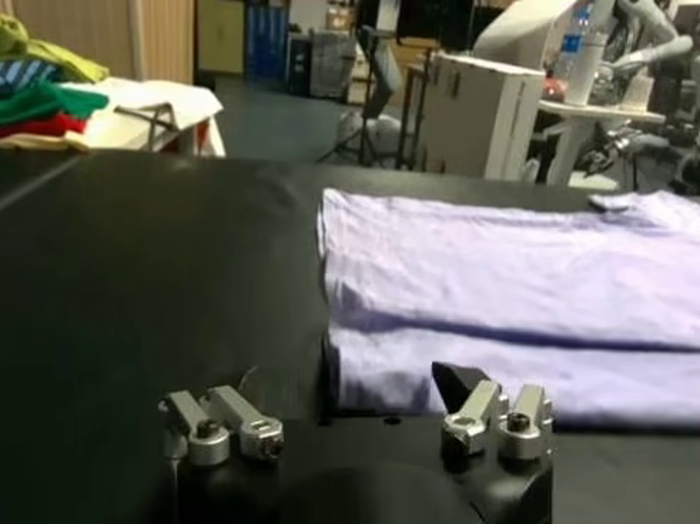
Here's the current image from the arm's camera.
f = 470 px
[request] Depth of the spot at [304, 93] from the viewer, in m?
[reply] The spot at [304, 93] sits about 6.243 m away.
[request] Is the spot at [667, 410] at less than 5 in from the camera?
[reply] No.
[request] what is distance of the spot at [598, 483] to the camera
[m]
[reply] The camera is 0.218 m from the spot at [598, 483].
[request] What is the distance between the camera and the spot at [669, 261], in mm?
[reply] That's 444 mm.
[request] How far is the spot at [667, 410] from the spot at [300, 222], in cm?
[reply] Approximately 30.8 cm.
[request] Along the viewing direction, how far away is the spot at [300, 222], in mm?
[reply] That's 440 mm.
